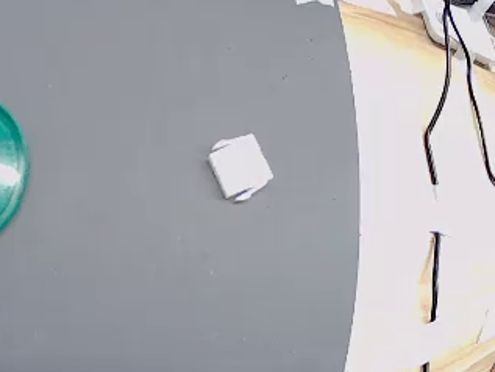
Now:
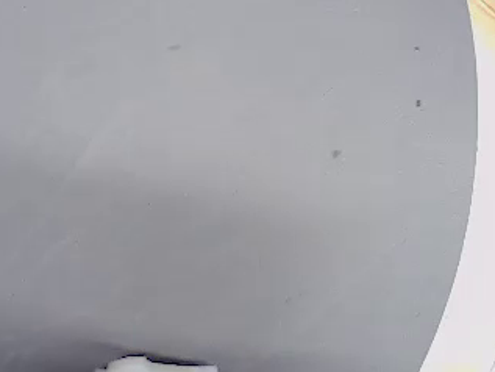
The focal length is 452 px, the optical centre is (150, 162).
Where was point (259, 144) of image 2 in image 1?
[255, 76]
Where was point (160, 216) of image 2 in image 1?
[228, 99]
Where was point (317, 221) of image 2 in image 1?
[281, 98]
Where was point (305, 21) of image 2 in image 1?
[263, 37]
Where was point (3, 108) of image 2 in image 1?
[168, 70]
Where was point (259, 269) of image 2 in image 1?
[265, 115]
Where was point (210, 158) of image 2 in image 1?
[240, 81]
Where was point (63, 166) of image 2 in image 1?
[193, 87]
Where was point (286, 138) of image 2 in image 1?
[264, 73]
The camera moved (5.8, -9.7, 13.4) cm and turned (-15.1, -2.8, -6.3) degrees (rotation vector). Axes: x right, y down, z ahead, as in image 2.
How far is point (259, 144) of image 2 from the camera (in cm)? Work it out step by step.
Match in image 1: (255, 76)
Lens distortion: too large to triangulate
Estimated depth ~ 8.0 cm
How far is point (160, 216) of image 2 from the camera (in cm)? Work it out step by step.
Match in image 1: (228, 99)
Lens distortion: small
Without the rotation = (228, 99) rotated by (15.1, 2.8, 6.3) degrees = (272, -20)
Disparity in y = -20 - 216 = -236 px
Pixels from centre = -20 - 162 = -182 px
Depth = (focal length * move down - pixels from centre * move ahead) / disparity = (452 * (-9.7) - (-182) * 13.4) / (-236) = (-4384.4 - (-2438.8)) / (-236) = -1945.6 / (-236) = 8.2 cm
